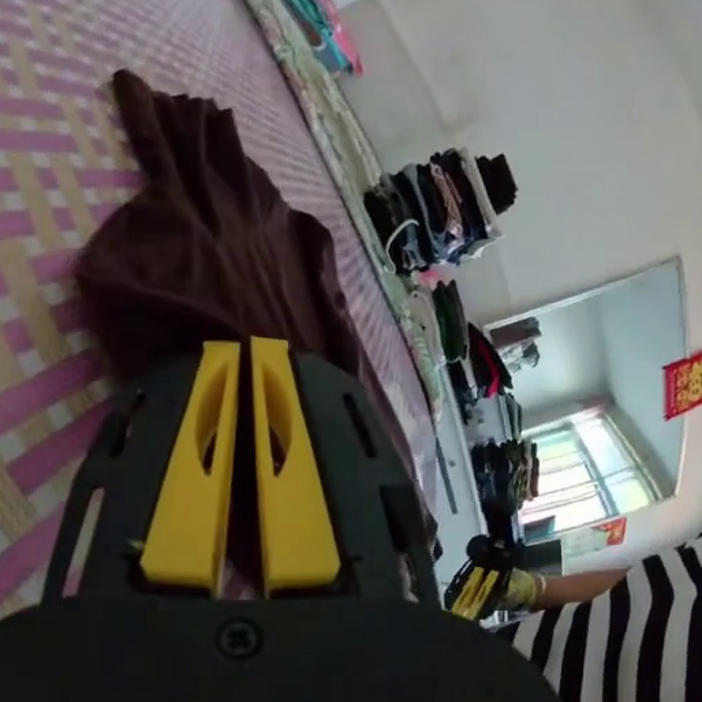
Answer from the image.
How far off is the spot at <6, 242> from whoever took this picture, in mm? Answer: 127 mm.
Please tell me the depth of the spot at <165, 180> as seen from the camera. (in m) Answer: 0.236 m.
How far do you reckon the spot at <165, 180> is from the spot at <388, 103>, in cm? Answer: 235.5 cm.
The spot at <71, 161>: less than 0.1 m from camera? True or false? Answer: False.
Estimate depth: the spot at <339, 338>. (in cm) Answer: 50.0 cm.
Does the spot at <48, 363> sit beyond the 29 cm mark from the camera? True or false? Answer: False.
